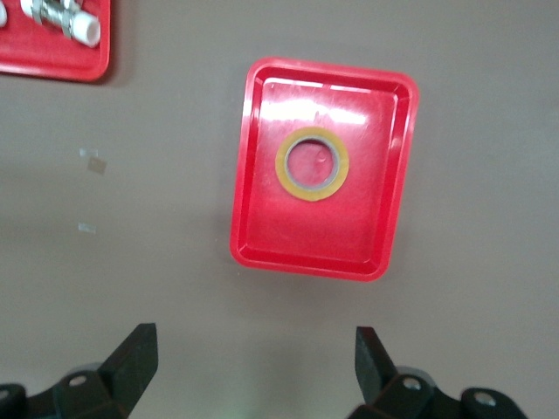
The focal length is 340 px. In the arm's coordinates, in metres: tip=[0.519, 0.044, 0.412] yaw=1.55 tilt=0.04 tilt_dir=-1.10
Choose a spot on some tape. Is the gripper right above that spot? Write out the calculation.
Tape: pixel (311, 194)
Spot straight below the gripper: (282, 212)
Offset right in the image: about 0.047 m
Offset up in the image: about 0.034 m
Image right, in the arm's axes = (cos(yaw), sin(yaw)) = (cos(1.55), sin(1.55)) = (0.021, 1.000)
Image up, in the arm's axes = (-sin(yaw), cos(yaw)) = (-1.000, 0.021)
Move = offset right * image right + offset up * image up = 0.047 * (0.021, 1.000) + 0.034 * (-1.000, 0.021) = (-0.033, 0.048) m
Target = tip + move = (0.519, 0.044) + (-0.033, 0.048) = (0.486, 0.092) m
Distance to move = sqrt((-0.033)^2 + 0.048^2) = 0.058 m
Lined up (within 0.02 m)? 0.058 >= 0.02, so no
